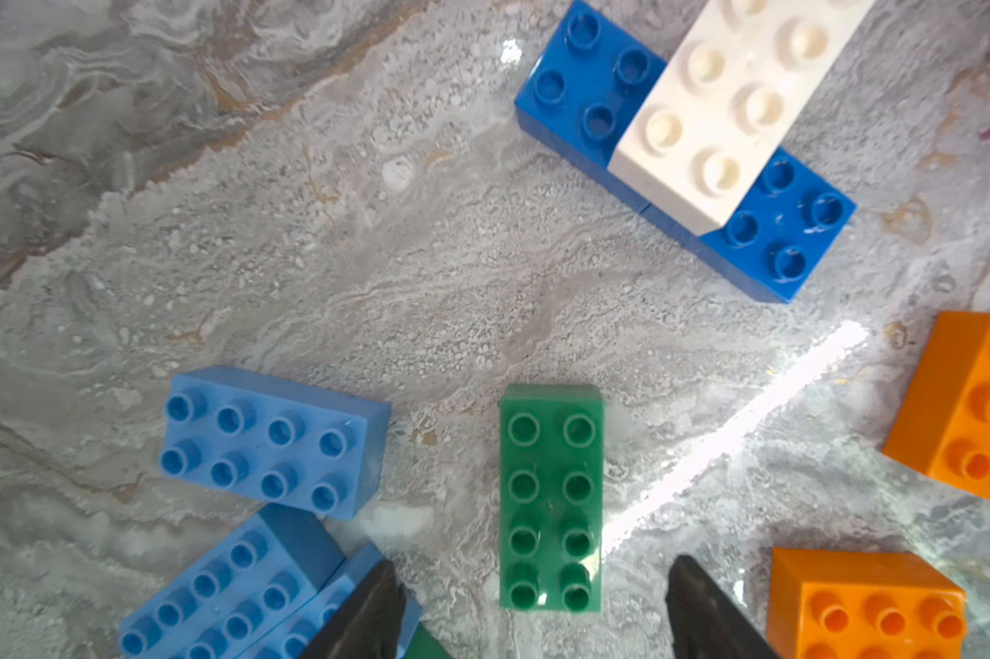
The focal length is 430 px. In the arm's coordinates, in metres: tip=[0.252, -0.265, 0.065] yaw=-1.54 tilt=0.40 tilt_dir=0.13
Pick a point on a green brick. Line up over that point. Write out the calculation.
Green brick: pixel (551, 437)
Going straight down, the gripper lands at: (541, 502)
Gap right in the picture ≈ 0.004 m
Gap up in the picture ≈ 0.020 m
Picture right, in the arm's axes = (cos(yaw), sin(yaw)) = (cos(-1.54), sin(-1.54)) = (0.031, -1.000)
Picture up, in the arm's axes = (-sin(yaw), cos(yaw)) = (1.000, 0.031)
Move = gap right × picture right + gap up × picture up = 0.004 × (0.031, -1.000) + 0.020 × (1.000, 0.031) = (0.020, -0.003) m
Target = tip + move = (0.252, -0.265) + (0.020, -0.003) = (0.272, -0.268) m
Distance to move = √(0.020² + (-0.003)²) = 0.02022 m
Lined up before moving (within 0.02 m)? 0.02022 ≥ 0.02, so no
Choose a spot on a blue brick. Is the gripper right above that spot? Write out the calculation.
Blue brick: pixel (274, 440)
Going straight down, the gripper lands at: (541, 502)
Gap right in the picture ≈ -0.079 m
Gap up in the picture ≈ 0.018 m
Picture right, in the arm's axes = (cos(yaw), sin(yaw)) = (cos(-1.54), sin(-1.54)) = (0.031, -1.000)
Picture up, in the arm's axes = (-sin(yaw), cos(yaw)) = (1.000, 0.031)
Move = gap right × picture right + gap up × picture up = -0.079 × (0.031, -1.000) + 0.018 × (1.000, 0.031) = (0.016, 0.080) m
Target = tip + move = (0.252, -0.265) + (0.016, 0.080) = (0.268, -0.185) m
Distance to move = √(0.016² + 0.080²) = 0.082 m
Lined up (within 0.02 m)? 0.082 ≥ 0.02, so no
